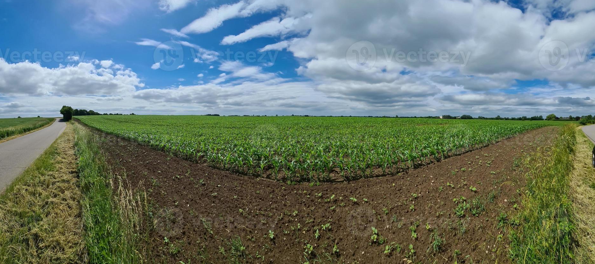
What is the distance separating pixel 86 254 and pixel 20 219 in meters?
2.31

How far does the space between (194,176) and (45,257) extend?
4.97m

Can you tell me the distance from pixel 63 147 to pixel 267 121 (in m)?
35.4

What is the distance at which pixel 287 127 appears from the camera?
3289cm

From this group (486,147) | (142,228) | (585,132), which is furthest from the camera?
(585,132)

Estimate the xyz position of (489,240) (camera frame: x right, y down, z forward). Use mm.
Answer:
(3489, 1997, 4987)

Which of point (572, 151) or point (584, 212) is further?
point (572, 151)

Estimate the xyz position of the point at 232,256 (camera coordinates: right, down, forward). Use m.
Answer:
(-1.34, 2.52, 5.08)

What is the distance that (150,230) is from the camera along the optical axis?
5.73 m

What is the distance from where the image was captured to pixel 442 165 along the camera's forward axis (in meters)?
9.65

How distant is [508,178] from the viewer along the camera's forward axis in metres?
7.41

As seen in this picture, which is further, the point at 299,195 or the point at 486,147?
the point at 486,147

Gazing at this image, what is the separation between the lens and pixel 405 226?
5.78 metres

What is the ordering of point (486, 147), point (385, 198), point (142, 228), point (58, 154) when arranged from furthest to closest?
point (486, 147) > point (58, 154) > point (385, 198) > point (142, 228)

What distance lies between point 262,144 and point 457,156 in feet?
29.2

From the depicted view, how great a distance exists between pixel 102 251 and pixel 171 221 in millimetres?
1573

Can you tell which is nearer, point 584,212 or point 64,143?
point 584,212

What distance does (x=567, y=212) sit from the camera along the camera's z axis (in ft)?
18.7

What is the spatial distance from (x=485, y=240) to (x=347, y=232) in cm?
252

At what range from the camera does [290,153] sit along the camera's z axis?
1093 centimetres

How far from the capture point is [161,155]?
13264 mm

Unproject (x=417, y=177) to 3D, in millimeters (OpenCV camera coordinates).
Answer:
(3769, 1446, 8469)

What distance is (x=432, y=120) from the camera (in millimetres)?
61205
